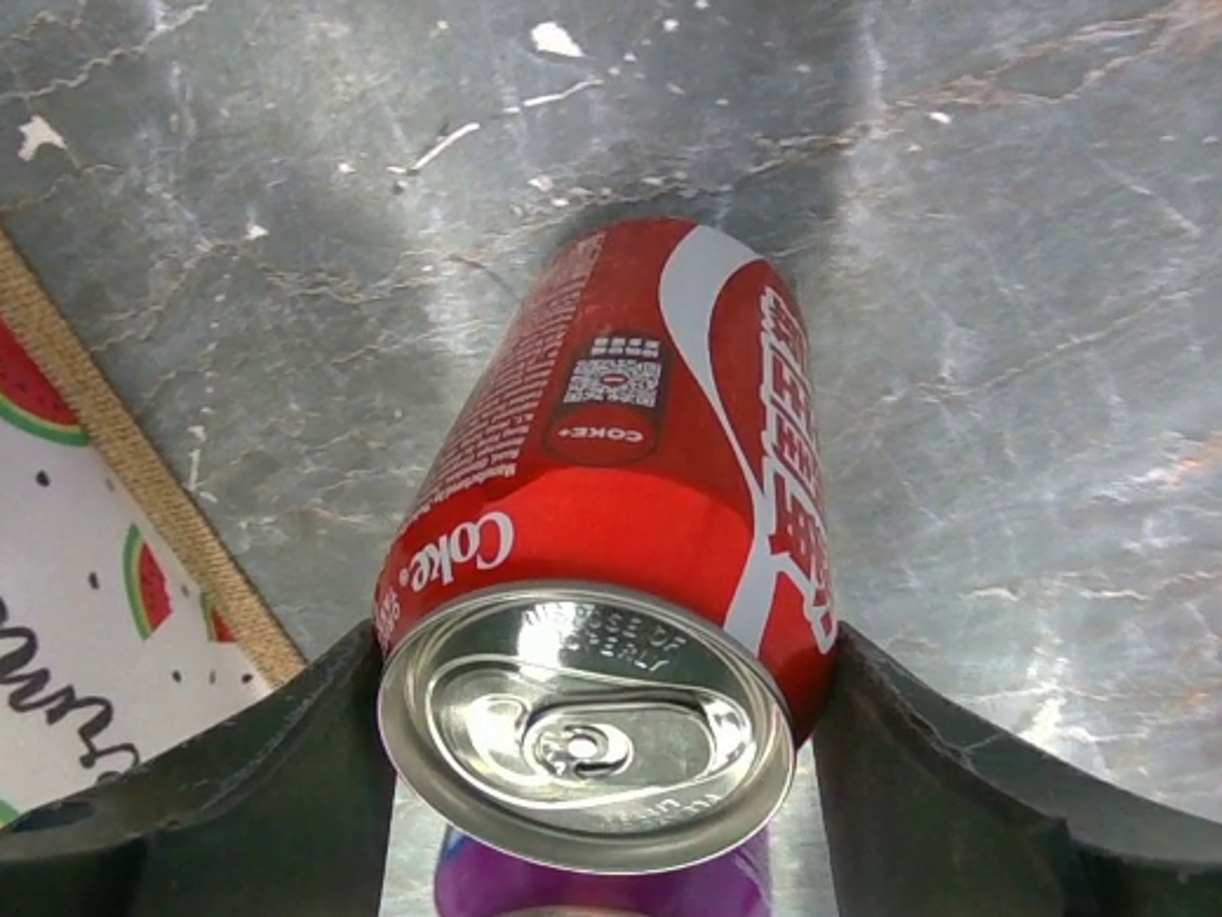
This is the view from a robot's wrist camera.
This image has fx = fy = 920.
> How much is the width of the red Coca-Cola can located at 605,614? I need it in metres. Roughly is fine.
About 0.06 metres
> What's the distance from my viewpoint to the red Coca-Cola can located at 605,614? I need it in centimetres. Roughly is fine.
About 11 centimetres
